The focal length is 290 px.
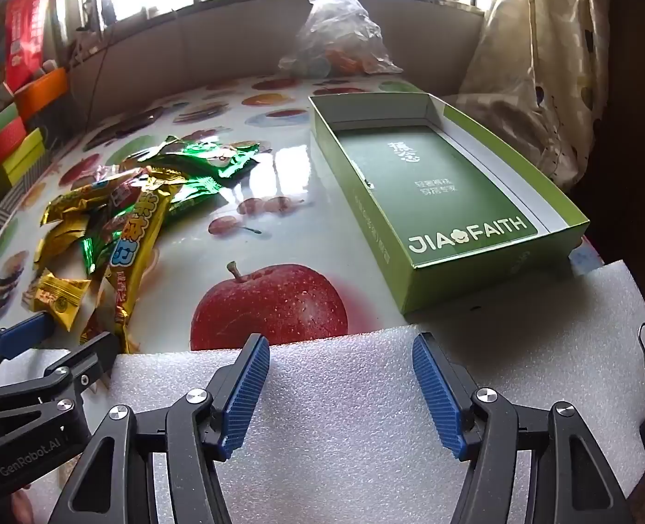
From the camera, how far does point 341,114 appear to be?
282mm

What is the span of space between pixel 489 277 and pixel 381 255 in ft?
0.198

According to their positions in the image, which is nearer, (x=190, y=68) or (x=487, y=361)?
(x=487, y=361)

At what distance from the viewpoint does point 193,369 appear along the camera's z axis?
120 millimetres

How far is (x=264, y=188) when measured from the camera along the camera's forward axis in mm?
214

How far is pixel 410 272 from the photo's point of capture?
11.5 cm

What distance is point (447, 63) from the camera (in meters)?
0.554

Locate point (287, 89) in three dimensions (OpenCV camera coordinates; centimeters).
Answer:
(-6.4, -29.3, 41.8)

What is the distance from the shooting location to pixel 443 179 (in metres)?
0.210

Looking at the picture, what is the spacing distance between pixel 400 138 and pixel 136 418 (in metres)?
0.295

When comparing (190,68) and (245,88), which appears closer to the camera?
(245,88)

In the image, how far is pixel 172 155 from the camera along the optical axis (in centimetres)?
23.2

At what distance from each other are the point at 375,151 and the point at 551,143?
50.7 cm

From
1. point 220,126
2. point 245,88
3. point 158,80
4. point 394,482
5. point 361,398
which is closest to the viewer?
point 394,482

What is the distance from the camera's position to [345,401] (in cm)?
10.7

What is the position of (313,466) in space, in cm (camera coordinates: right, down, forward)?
(-0.5, 7.8, 8.9)

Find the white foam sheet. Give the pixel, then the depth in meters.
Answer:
[363,414], 0.103 meters

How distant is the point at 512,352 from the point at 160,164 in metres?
0.317

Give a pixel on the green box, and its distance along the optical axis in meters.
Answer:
(433, 192), 0.199 meters
